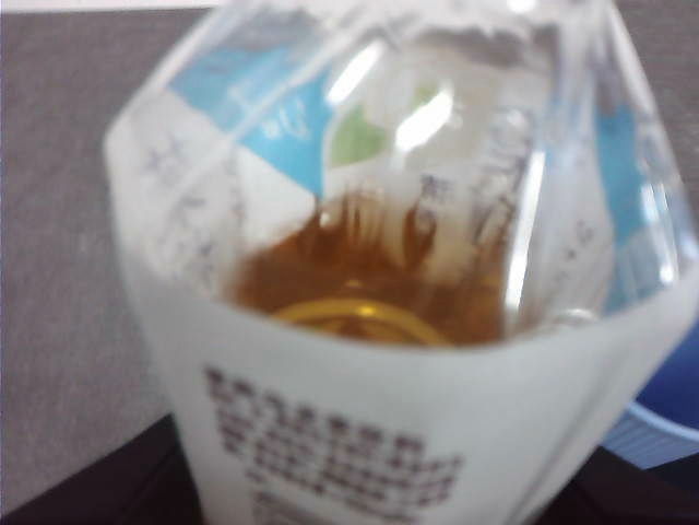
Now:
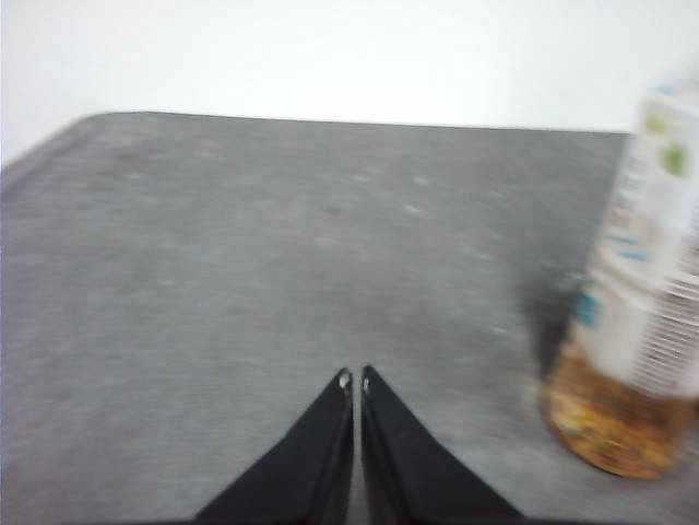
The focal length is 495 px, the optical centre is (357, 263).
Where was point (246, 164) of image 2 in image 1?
[19, 113]
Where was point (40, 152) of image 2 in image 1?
out of view
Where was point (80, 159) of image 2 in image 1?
out of view
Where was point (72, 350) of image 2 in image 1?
out of view
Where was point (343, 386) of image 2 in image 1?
on the gripper
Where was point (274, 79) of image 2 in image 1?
out of view
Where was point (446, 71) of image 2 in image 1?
out of view
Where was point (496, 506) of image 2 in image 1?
on the gripper
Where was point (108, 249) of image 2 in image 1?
out of view
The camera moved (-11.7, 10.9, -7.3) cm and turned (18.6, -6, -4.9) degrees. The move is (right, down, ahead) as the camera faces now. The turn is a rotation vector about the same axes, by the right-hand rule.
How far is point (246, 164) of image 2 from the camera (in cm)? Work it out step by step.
Same point in image 1: (19, 113)
Lens distortion: small
Corrected for the turn = (19, 113) rotated by (-18.6, 6, 4.9) degrees = (110, 259)
Shift in x = 110 - 246 = -136 px
Pixels from centre = 110 - 357 = -247 px
Depth = (focal length × move right - pixels from centre × move ahead) / shift = (495 × (-11.7) - (-247) × (-7.3)) / (-136) = (-5791.5 - 1803.1) / (-136) = -7594.6 / (-136) = 55.8 cm
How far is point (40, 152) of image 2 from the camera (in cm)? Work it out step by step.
Same point in image 1: out of view, so can't triangulate
Depth ≈ 57.2 cm
